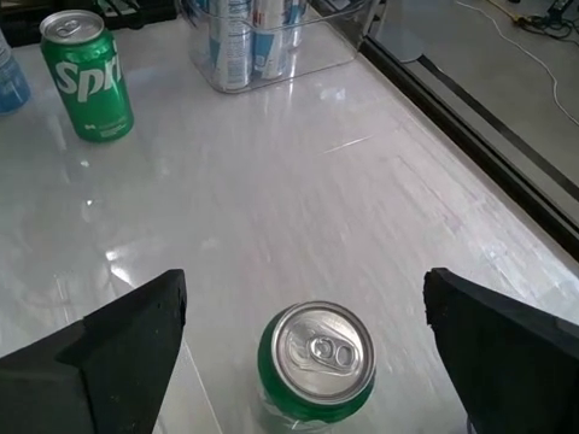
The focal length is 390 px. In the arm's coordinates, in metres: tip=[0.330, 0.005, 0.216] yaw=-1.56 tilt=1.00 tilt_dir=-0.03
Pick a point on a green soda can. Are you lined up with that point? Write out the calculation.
Green soda can: pixel (316, 347)
Spot straight below the gripper: (279, 382)
Gap right in the picture ≈ 0.020 m
Gap up in the picture ≈ 0.017 m
Picture right, in the arm's axes = (cos(yaw), sin(yaw)) = (cos(-1.56), sin(-1.56)) = (0.011, -1.000)
Picture up, in the arm's axes = (-sin(yaw), cos(yaw)) = (1.000, 0.011)
Move = gap right × picture right + gap up × picture up = 0.020 × (0.011, -1.000) + 0.017 × (1.000, 0.011) = (0.017, -0.020) m
New position = tip + move = (0.330, 0.005) + (0.017, -0.020) = (0.347, -0.015) m
Distance to move = √(0.017² + (-0.020)²) = 0.026 m
Lined up (within 0.02 m)? 0.026 ≥ 0.02, so no
